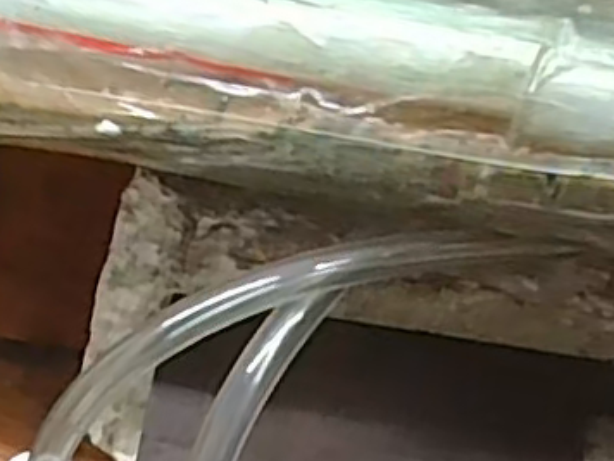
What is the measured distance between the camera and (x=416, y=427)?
10.40 inches

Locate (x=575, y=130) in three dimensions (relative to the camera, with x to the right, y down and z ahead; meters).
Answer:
(0.047, -0.018, 0.195)

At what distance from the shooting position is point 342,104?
0.20 metres

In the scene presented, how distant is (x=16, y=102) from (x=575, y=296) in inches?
6.19

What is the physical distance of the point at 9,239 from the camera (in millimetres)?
361

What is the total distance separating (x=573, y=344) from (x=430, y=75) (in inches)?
4.60

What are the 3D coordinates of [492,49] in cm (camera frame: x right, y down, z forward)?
(3.3, -3.2, 19.3)

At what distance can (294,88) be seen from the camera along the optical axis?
20.3 centimetres

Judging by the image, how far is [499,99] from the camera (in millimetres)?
195

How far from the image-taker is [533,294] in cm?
28.8

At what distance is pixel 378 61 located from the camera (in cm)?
19.6

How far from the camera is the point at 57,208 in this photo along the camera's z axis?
1.207 feet

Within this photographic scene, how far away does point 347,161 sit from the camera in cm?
20.4

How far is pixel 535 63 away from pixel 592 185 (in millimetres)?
25

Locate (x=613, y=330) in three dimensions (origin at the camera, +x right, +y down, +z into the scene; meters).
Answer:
(0.080, 0.027, 0.284)
